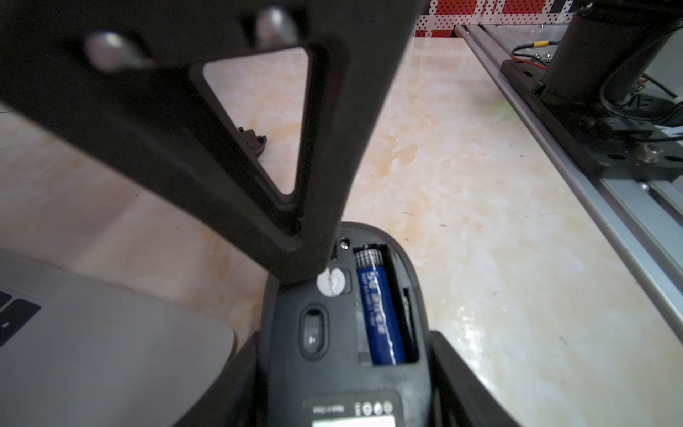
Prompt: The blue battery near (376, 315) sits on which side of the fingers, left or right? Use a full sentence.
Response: Relative to my fingers, the blue battery near (376, 315) is on my right.

